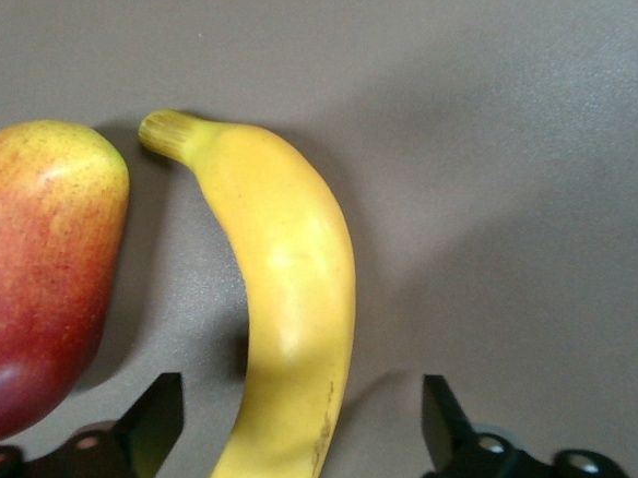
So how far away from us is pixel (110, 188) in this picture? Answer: ~15 cm
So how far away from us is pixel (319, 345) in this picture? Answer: ~13 cm
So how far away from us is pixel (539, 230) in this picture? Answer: ~15 cm
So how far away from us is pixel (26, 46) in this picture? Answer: ~18 cm
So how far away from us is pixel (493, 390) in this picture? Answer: ~16 cm
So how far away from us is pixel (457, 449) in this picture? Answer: ~11 cm
